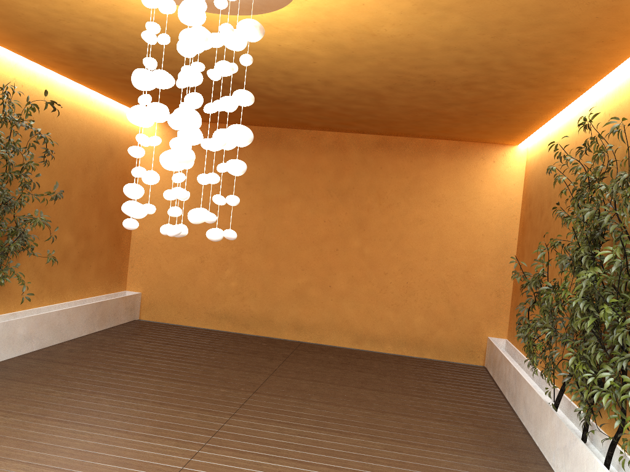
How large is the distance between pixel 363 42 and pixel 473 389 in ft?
13.1

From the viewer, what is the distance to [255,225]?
786cm

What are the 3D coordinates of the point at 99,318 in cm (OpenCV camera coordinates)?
(-278, 107, 705)

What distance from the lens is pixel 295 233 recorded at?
7.77 metres

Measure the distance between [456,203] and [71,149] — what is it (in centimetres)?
495

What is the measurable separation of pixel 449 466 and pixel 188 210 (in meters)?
5.39

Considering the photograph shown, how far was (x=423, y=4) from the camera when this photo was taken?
3240mm

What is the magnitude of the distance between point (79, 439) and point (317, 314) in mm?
4322

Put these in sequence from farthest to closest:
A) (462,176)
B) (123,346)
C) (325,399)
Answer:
1. (462,176)
2. (123,346)
3. (325,399)

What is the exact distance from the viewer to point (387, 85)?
16.6ft

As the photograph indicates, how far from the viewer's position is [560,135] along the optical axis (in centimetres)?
575

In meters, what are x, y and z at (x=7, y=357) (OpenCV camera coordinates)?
(-3.05, 1.21, 5.42)

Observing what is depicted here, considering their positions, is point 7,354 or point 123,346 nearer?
point 7,354

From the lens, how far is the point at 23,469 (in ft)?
10.6

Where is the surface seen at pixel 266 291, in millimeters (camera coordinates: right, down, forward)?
(-693, 790, 7832)

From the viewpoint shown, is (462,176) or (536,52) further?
(462,176)

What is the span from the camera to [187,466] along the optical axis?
3495 millimetres

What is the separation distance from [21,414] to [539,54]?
4595mm

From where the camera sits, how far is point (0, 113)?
17.4 ft

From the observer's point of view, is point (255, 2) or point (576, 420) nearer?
point (255, 2)

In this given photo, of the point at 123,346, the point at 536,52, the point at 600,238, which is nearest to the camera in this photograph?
the point at 600,238

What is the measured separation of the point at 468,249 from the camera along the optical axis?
7398mm

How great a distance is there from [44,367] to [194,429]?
6.75 ft
